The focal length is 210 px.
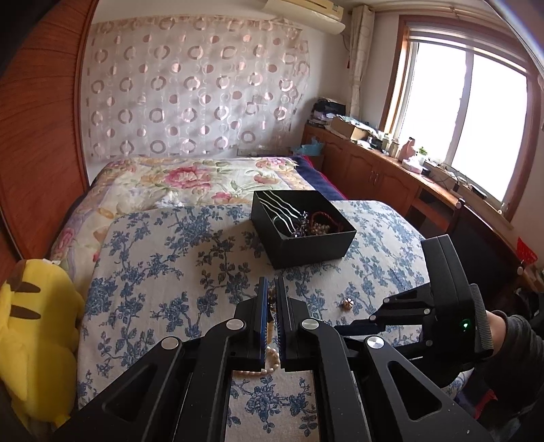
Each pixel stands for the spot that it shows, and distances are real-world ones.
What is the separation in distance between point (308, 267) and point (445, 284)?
0.668 feet

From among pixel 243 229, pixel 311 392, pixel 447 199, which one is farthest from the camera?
pixel 447 199

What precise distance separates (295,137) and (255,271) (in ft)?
7.46

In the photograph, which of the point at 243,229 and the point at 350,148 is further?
the point at 350,148

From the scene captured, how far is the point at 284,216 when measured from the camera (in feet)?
1.14

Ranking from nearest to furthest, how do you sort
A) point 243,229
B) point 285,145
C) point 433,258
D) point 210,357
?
point 210,357, point 433,258, point 243,229, point 285,145

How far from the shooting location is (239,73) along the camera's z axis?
157.8cm

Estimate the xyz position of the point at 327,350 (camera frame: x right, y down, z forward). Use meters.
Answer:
(0.020, 0.042, 0.064)

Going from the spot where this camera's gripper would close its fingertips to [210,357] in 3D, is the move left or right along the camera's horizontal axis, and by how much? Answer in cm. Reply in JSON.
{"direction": "left", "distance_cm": 2.1}

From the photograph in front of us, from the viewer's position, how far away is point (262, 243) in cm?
32.2

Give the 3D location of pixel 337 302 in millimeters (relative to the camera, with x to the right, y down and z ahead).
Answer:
(87, 95, 259)

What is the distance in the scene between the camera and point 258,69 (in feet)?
5.25

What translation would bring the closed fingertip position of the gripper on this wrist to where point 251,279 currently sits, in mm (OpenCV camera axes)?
(-26, 28, 138)

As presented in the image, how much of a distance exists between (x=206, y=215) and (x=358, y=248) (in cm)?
28.2

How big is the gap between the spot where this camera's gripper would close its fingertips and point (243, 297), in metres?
0.13

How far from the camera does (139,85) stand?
1263mm

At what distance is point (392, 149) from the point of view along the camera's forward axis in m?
1.53

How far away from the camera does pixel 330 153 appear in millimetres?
1907

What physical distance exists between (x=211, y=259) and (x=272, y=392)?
0.19 meters

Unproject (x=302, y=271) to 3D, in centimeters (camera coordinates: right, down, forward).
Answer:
(4.5, 5.8, 29.6)

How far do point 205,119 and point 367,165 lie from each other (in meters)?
1.55

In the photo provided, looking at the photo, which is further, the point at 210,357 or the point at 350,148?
the point at 350,148

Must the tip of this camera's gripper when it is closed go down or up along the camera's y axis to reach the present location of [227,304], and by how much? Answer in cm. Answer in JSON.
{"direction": "down", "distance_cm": 5.1}

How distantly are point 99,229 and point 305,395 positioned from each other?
0.78 metres

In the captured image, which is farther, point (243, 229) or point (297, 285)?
point (243, 229)

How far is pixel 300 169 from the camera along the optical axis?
144.5 centimetres

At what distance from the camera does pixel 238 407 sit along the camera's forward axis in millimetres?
140
